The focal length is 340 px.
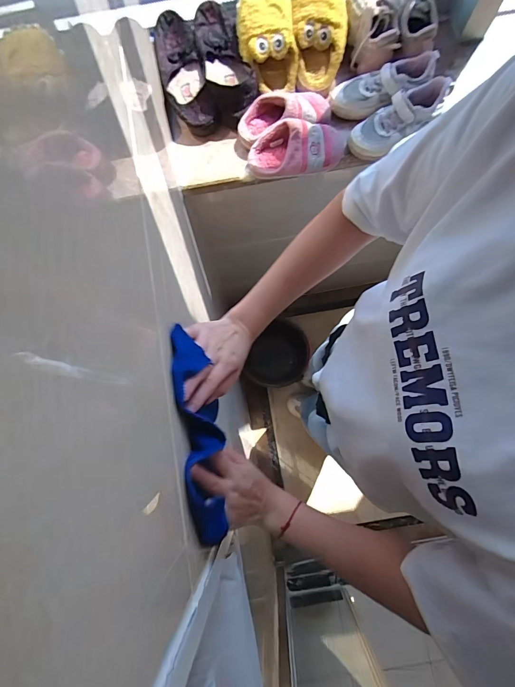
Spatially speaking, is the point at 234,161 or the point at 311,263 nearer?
the point at 311,263

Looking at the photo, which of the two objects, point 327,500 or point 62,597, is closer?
point 62,597

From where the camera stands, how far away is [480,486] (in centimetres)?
22.2

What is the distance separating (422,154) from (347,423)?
27.6 centimetres

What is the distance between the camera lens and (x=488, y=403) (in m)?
0.23

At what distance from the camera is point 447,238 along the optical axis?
0.27m

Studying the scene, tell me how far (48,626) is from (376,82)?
83.2 centimetres

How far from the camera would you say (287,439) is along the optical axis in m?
1.34

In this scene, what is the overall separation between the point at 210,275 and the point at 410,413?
90.3 centimetres

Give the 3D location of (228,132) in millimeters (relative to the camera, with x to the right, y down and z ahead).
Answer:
(-58, -421, 680)

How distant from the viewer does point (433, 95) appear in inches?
23.98

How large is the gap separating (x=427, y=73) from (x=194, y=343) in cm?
66.4

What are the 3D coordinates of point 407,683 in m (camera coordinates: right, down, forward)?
(0.482, 1.094, 1.093)

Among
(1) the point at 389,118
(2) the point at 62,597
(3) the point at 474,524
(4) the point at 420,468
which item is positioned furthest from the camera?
(1) the point at 389,118

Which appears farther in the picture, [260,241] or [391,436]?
[260,241]

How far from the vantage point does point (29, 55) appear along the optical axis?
1.980ft

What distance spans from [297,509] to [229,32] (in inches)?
33.06

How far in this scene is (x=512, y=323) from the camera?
222mm

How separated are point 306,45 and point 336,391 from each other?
65.2cm

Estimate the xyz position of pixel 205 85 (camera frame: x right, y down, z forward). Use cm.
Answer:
(-9.5, -47.3, 62.4)

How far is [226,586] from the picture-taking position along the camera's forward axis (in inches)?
16.38

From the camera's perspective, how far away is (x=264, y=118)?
2.141 feet

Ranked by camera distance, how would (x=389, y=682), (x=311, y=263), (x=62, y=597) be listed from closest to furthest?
1. (x=62, y=597)
2. (x=311, y=263)
3. (x=389, y=682)
